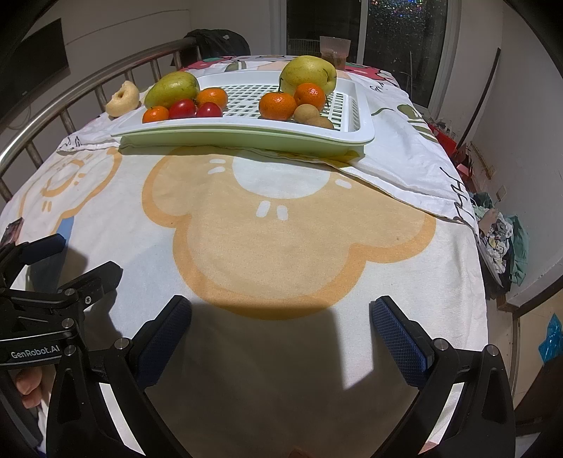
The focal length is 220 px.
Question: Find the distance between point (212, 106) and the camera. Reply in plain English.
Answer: About 189 millimetres.

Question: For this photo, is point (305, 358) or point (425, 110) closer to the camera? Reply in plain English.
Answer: Point (305, 358).

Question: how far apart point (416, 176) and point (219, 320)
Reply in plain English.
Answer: Close to 206 millimetres.

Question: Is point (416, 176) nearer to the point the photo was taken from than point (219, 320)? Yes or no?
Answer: no

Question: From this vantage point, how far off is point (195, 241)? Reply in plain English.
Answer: Roughly 135 millimetres from the viewpoint.

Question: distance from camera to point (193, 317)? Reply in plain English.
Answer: Maybe 106 millimetres.

